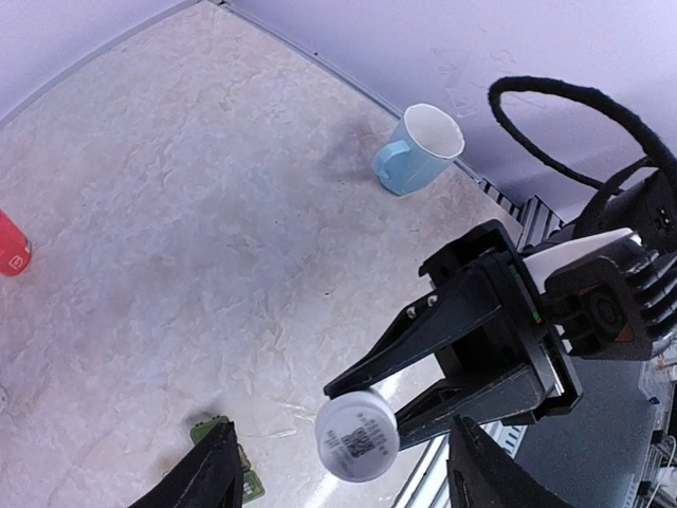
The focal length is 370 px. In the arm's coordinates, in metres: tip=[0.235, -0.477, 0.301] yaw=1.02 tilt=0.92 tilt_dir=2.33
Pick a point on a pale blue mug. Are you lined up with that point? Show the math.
Pale blue mug: at (405, 161)
Spot straight below the gripper: (333, 437)
Offset right in the picture ≈ 0.151 m
Offset up in the picture ≈ 0.282 m
Picture right, in the arm's axes = (cos(yaw), sin(yaw)) = (cos(1.02), sin(1.02)) = (0.523, 0.852)
Picture up, in the arm's axes = (-sin(yaw), cos(yaw)) = (-0.852, 0.523)
Move = offset right × picture right + offset up × picture up = 0.151 × (0.523, 0.852) + 0.282 × (-0.852, 0.523) = (-0.161, 0.276) m
Goal = tip + move = (0.235, -0.477) + (-0.161, 0.276) = (0.074, -0.201) m
Distance to move = √((-0.161)² + 0.276²) = 0.320 m
Lined up (within 0.02 m)? 0.320 ≥ 0.02, so no
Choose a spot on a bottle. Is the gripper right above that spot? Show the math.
Bottle: at (15, 246)
Spot straight below the gripper: (333, 437)
Offset right in the picture ≈ -0.273 m
Offset up in the picture ≈ 0.137 m
Picture right, in the arm's axes = (cos(yaw), sin(yaw)) = (cos(1.02), sin(1.02)) = (0.523, 0.852)
Picture up, in the arm's axes = (-sin(yaw), cos(yaw)) = (-0.852, 0.523)
Move = offset right × picture right + offset up × picture up = -0.273 × (0.523, 0.852) + 0.137 × (-0.852, 0.523) = (-0.260, -0.161) m
Goal = tip + move = (0.235, -0.477) + (-0.260, -0.161) = (-0.025, -0.638) m
Distance to move = √((-0.260)² + (-0.161)²) = 0.306 m
Lined up (within 0.02 m)? 0.306 ≥ 0.02, so no
